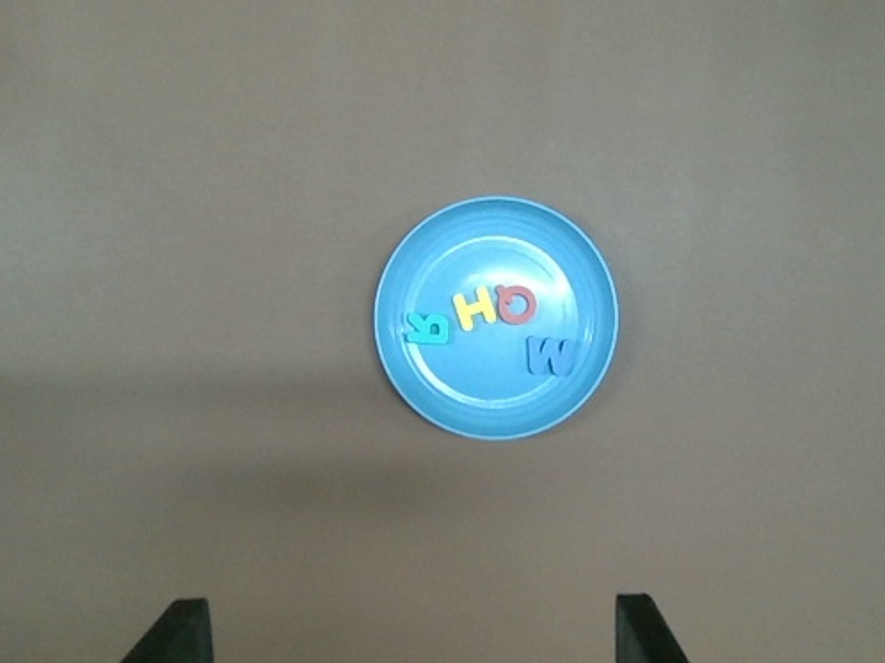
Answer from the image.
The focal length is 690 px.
is the blue plate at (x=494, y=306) more right than the gripper fingers
Yes.
in my own camera frame should I move up or down so I'm pointing straight at the blue plate
Use a full sentence.
Aiming the end effector at the blue plate requires, in the camera image, a move up.
The blue plate — depth? Use a full sentence.
Looking through the camera, the blue plate is about 57.3 cm away.
